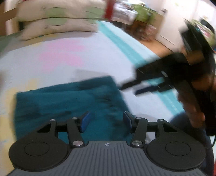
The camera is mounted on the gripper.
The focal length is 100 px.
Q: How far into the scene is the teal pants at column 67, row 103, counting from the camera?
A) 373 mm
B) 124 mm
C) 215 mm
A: C
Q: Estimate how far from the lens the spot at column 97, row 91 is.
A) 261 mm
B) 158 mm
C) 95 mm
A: A
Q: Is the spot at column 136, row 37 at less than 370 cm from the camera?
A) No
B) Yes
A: B
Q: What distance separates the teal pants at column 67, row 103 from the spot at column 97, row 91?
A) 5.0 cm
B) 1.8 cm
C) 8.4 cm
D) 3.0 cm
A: C
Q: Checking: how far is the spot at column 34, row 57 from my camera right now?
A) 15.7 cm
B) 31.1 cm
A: B
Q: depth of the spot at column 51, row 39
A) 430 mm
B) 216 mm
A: A
